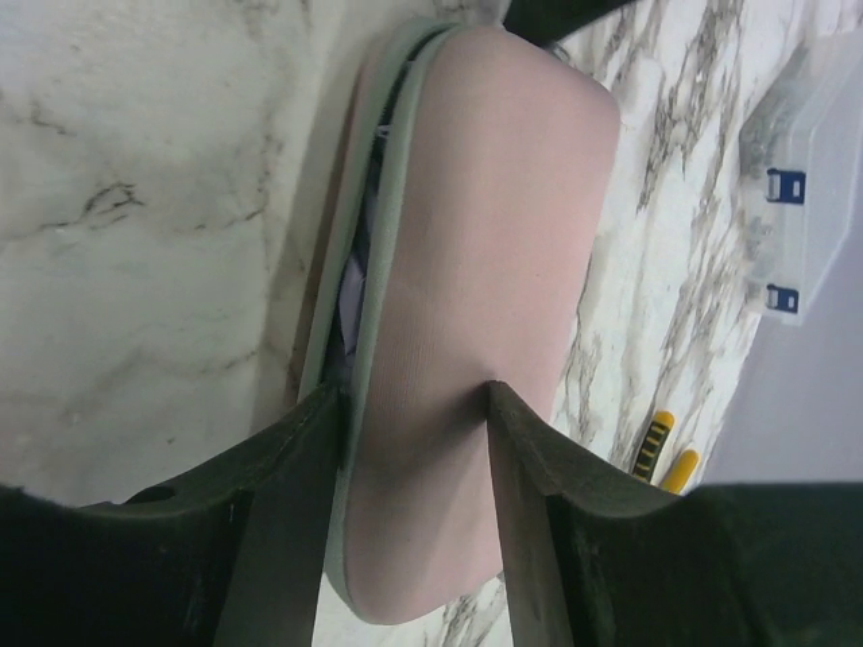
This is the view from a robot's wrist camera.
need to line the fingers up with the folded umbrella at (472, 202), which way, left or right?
Right.
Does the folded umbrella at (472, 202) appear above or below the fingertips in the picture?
Above.
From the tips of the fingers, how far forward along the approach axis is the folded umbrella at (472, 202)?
30 millimeters.
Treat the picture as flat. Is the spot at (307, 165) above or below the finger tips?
Above.
